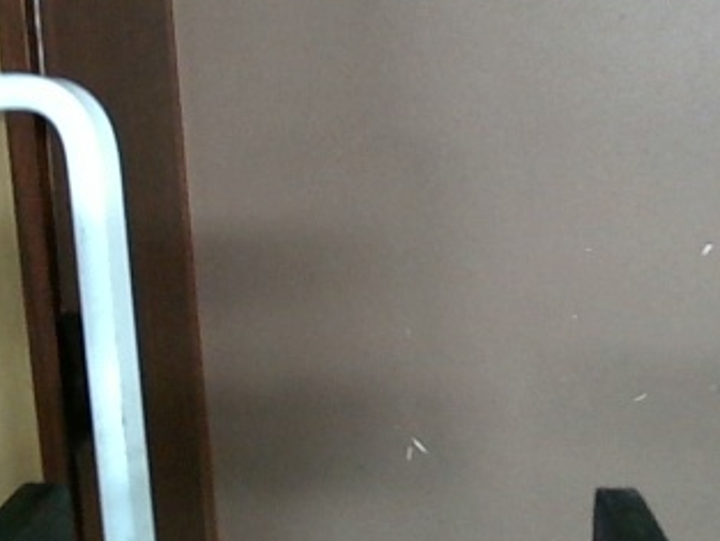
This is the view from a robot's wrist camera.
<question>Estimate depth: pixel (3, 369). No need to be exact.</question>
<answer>0.20m.</answer>
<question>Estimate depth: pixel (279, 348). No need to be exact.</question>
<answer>0.36m.</answer>
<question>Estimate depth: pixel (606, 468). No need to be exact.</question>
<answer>0.35m.</answer>
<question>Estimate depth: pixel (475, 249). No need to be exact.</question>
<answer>0.34m.</answer>
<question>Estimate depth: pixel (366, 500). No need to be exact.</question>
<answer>0.37m.</answer>
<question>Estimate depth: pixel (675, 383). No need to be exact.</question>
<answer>0.34m.</answer>
